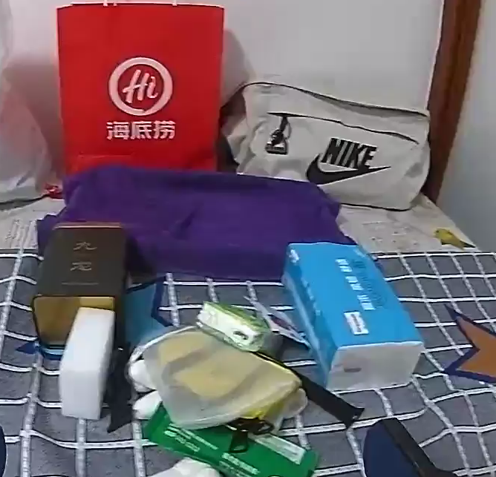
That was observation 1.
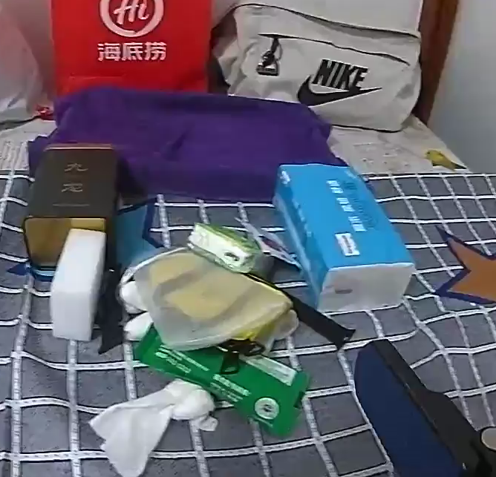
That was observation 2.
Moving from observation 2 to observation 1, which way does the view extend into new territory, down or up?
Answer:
up
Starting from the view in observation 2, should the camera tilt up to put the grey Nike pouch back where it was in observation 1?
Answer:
yes
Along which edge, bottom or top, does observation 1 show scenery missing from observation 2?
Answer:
top
